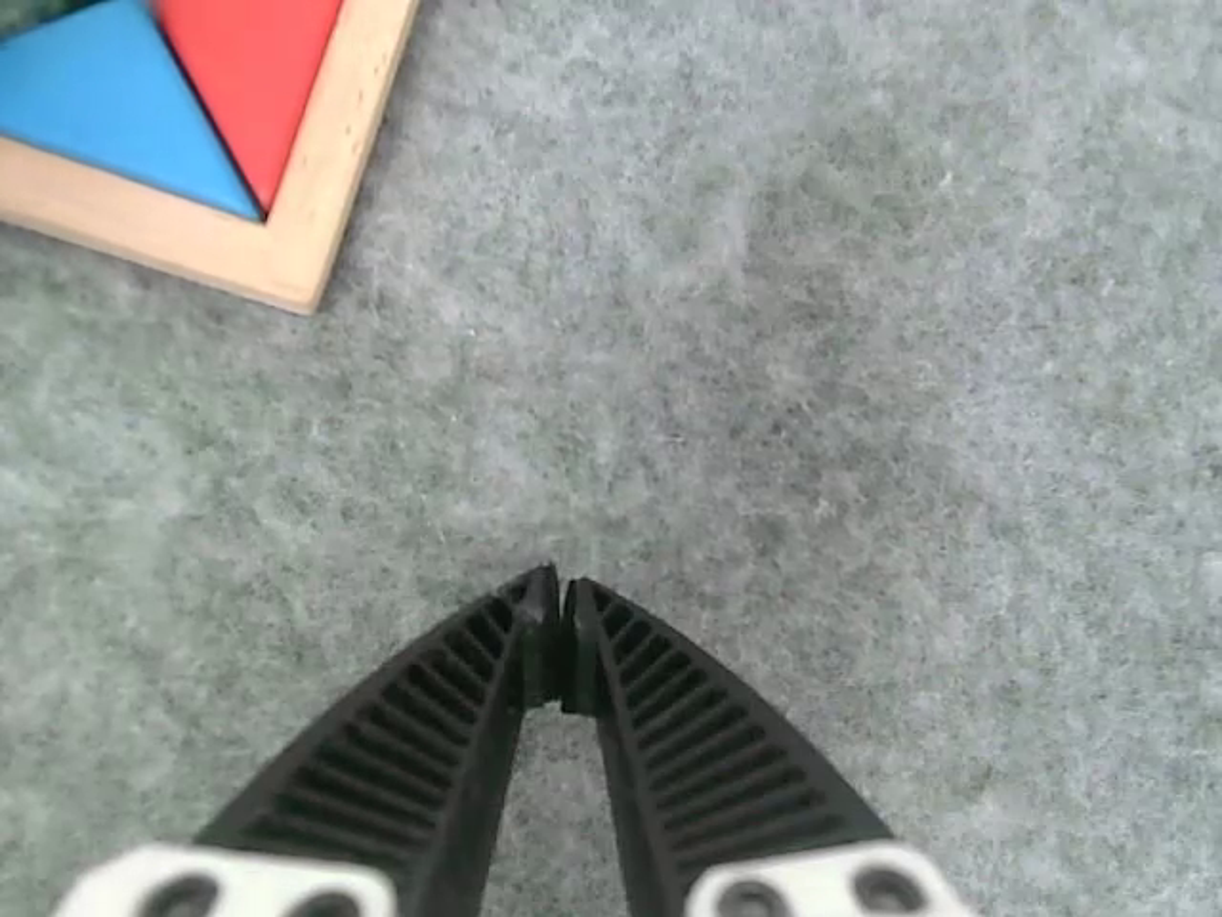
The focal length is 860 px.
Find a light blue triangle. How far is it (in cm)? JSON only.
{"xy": [96, 90], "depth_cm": 11.8}
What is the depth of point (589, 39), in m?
0.15
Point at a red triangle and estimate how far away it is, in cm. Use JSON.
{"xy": [249, 52], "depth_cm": 12.5}
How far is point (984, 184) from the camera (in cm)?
16.9
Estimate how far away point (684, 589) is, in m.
0.15
